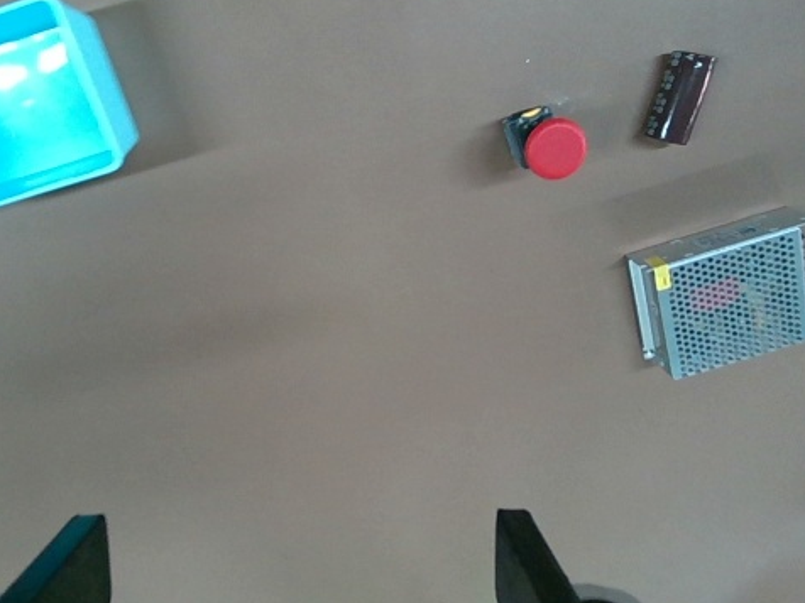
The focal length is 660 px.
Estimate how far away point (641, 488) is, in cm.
59.4
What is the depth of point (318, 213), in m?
0.498
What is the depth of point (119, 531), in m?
0.592
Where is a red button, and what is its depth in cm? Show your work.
Position in the image: (557, 141)
Opposite edges: (555, 117), (555, 178)
Size in pixels = 178 − 117 = 61 px
Actual size ≈ 3.8 cm
Depth = focal length × actual size / size in pixels = 660 × 3.8 / 61 = 41.1 cm
